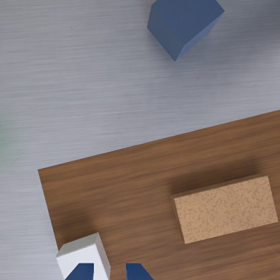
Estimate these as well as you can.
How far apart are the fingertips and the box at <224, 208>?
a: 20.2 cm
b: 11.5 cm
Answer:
a
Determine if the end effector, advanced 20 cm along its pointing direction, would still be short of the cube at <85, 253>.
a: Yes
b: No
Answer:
b
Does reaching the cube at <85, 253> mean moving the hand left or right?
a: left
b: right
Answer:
a
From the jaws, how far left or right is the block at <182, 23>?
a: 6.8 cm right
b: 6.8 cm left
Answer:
a
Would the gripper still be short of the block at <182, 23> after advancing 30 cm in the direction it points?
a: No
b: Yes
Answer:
a
